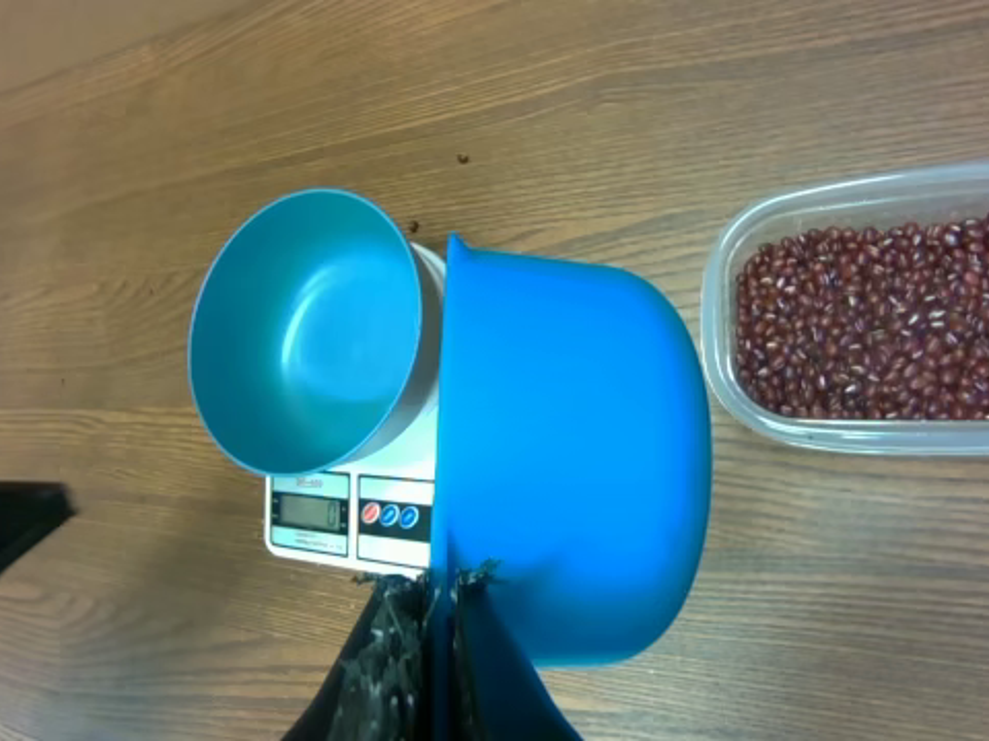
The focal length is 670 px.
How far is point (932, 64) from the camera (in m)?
0.349
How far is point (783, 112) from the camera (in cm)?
37.8
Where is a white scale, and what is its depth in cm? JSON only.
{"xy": [347, 515], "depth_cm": 44.1}
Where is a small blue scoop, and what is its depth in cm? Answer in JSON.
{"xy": [571, 422], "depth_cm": 10.0}
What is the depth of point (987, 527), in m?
0.305
